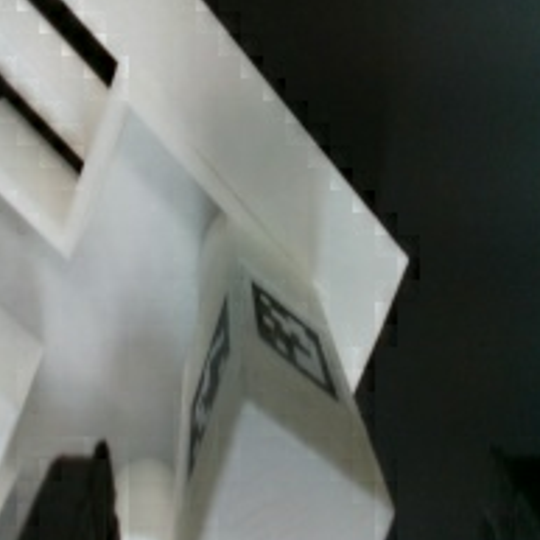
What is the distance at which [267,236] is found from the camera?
0.136 metres

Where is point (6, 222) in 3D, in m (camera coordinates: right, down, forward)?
(-0.089, -0.009, 0.150)

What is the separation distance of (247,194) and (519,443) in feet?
0.477

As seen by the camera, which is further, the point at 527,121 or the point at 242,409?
the point at 527,121

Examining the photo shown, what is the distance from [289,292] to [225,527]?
0.052 m

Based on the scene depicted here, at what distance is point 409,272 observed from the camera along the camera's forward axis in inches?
6.92

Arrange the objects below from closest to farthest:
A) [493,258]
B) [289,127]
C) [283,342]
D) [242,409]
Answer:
[242,409] < [283,342] < [289,127] < [493,258]

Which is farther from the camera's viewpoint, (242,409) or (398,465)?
(398,465)

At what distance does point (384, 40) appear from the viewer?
0.518 feet

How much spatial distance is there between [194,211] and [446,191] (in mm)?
97

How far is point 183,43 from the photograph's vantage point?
122mm

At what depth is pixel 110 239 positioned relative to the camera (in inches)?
6.16

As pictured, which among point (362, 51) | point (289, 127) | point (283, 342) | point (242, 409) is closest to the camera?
point (242, 409)

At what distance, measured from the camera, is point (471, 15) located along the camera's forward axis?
161mm

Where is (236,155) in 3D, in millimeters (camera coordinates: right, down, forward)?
(-10, -19, 130)

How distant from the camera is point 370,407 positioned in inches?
7.27

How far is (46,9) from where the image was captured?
140 mm

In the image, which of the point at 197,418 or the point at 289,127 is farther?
the point at 289,127

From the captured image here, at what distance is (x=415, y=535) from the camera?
19.9cm

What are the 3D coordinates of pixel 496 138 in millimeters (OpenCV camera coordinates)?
(87, -29, 171)

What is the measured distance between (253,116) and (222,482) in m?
0.070

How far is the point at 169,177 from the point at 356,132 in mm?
69

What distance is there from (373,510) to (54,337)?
0.413 feet
